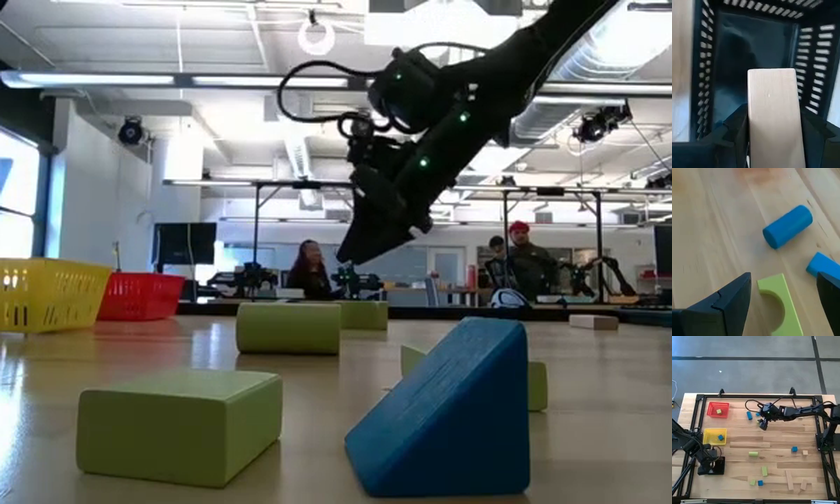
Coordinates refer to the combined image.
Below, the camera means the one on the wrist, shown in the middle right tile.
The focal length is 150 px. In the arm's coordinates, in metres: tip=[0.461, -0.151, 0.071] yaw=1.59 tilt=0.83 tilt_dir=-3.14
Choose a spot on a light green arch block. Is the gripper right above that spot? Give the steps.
Light green arch block: at (789, 307)
Going straight down, the gripper lands at: (781, 291)
Error right in the image: about 0.008 m
Error up in the image: about -0.015 m
Image right, in the arm's axes = (cos(yaw), sin(yaw)) = (cos(1.59), sin(1.59)) = (-0.019, 1.000)
Image up, in the arm's axes = (-sin(yaw), cos(yaw)) = (-1.000, -0.019)
Move = error right * image right + error up * image up = 0.008 * (-0.019, 1.000) + (-0.015) * (-1.000, -0.019) = (0.015, 0.008) m
Goal = tip + move = (0.461, -0.151) + (0.015, 0.008) = (0.476, -0.143) m
Distance to move = sqrt(0.015^2 + 0.008^2) = 0.017 m
Lined up (within 0.02 m)? 0.017 < 0.02, so yes
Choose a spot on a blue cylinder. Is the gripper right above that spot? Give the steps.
Blue cylinder: at (788, 226)
Going straight down, the gripper lands at: (781, 291)
Error right in the image: about 0.011 m
Error up in the image: about 0.079 m
Image right, in the arm's axes = (cos(yaw), sin(yaw)) = (cos(1.59), sin(1.59)) = (-0.019, 1.000)
Image up, in the arm's axes = (-sin(yaw), cos(yaw)) = (-1.000, -0.019)
Move = error right * image right + error up * image up = 0.011 * (-0.019, 1.000) + 0.079 * (-1.000, -0.019) = (-0.079, 0.009) m
Goal = tip + move = (0.461, -0.151) + (-0.079, 0.009) = (0.382, -0.142) m
Distance to move = sqrt((-0.079)^2 + 0.009^2) = 0.080 m
Lined up (within 0.02 m)? 0.080 >= 0.02, so no
